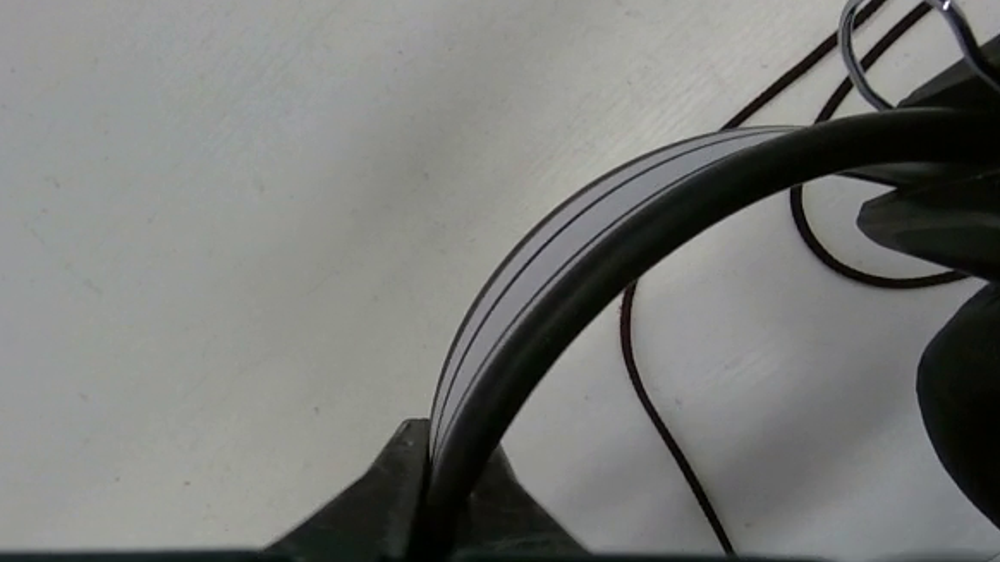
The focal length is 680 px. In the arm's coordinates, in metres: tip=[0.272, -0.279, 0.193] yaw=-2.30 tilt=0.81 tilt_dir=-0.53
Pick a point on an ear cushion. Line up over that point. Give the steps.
Ear cushion: pixel (978, 387)
Spot straight below the gripper: (548, 358)
Gap right in the image ≈ 0.112 m
Gap up in the image ≈ 0.011 m, after correcting for the viewing angle (in raw pixels, the point is below the landing spot)
Image right, in the arm's axes = (cos(yaw), sin(yaw)) = (cos(-2.30), sin(-2.30)) = (-0.666, -0.746)
Image up, in the arm's axes = (-sin(yaw), cos(yaw)) = (0.746, -0.666)
Move = gap right × image right + gap up × image up = 0.112 × (-0.666, -0.746) + 0.011 × (0.746, -0.666) = (-0.066, -0.091) m
New position = tip + move = (0.272, -0.279) + (-0.066, -0.091) = (0.206, -0.370) m
Distance to move = √((-0.066)² + (-0.091)²) = 0.112 m
Lined up before moving (within 0.02 m)? 0.112 ≥ 0.02, so no
